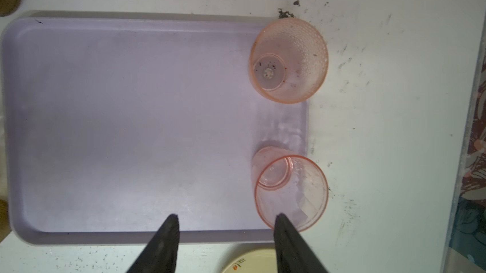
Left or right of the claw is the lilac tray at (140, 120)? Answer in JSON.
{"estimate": "left"}
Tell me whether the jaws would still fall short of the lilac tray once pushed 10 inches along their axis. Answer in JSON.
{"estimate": false}
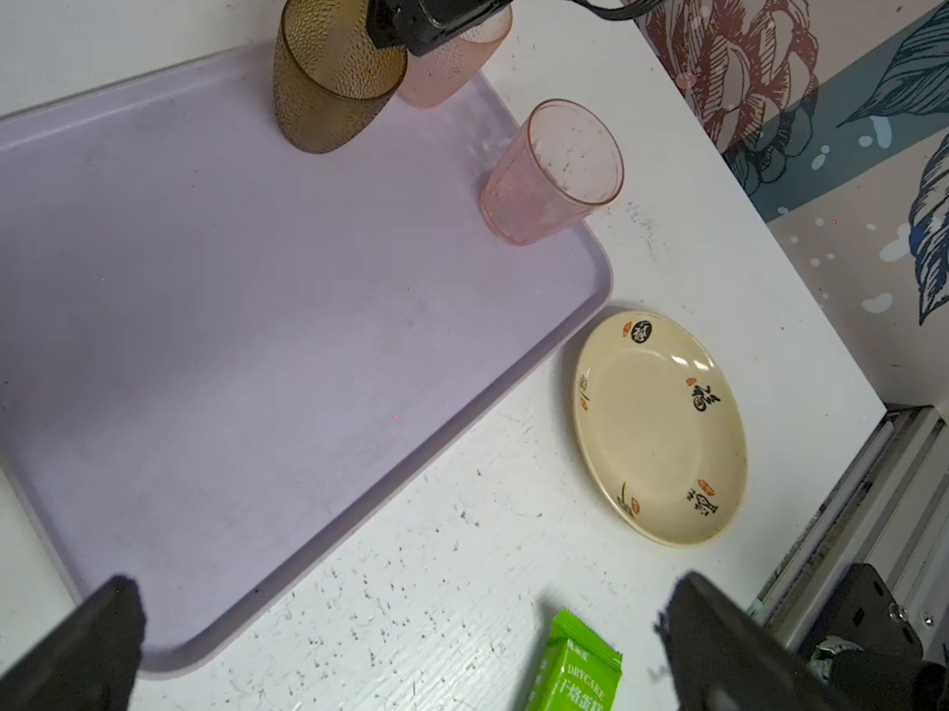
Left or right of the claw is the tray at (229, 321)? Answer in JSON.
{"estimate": "left"}
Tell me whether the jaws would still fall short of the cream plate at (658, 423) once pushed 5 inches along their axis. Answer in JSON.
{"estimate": true}
